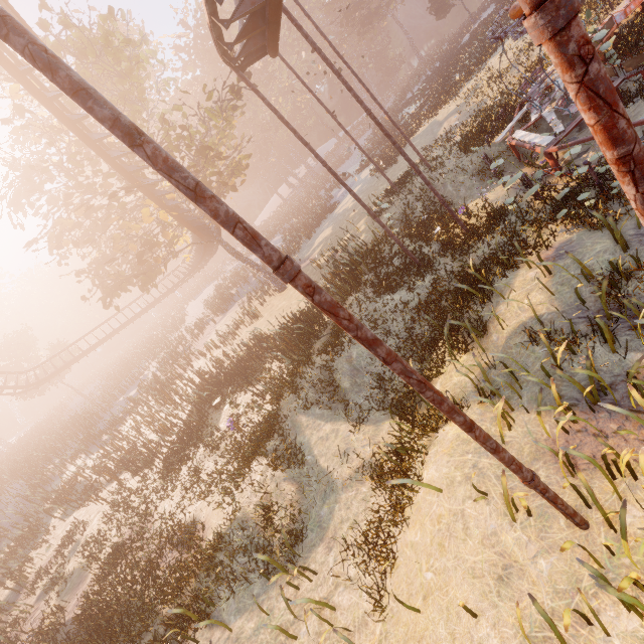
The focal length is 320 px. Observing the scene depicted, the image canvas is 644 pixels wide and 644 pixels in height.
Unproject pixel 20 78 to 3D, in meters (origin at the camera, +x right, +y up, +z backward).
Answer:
(-10.35, 8.35, -11.06)

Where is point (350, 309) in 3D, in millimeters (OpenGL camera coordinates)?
(1176, 516, -13203)

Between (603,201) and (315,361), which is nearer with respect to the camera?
(603,201)

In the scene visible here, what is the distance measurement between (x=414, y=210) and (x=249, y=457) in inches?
564

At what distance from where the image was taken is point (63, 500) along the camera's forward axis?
19719 millimetres

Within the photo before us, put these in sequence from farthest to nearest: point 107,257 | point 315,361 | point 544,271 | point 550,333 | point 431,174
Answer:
point 107,257, point 431,174, point 315,361, point 544,271, point 550,333

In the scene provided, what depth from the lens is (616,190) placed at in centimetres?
796

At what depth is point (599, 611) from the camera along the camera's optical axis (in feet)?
12.4

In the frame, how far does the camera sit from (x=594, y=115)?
1.74m

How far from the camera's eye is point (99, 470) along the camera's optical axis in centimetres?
1992

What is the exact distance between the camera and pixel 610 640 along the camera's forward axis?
11.7 feet

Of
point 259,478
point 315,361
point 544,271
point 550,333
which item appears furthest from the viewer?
point 315,361

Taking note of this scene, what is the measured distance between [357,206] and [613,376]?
74.6 feet

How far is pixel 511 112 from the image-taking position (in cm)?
1520

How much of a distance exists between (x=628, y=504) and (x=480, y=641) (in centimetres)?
273

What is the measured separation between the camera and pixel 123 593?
10117 millimetres

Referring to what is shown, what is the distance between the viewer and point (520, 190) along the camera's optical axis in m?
11.7

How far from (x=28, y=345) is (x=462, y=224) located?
49984mm

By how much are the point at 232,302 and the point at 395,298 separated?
23.0 m

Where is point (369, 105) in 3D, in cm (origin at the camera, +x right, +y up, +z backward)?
(1167, 5295, -7862)

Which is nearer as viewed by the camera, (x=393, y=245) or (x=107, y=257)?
(x=393, y=245)

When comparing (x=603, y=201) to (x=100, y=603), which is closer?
(x=603, y=201)

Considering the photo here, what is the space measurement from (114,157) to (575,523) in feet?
62.0
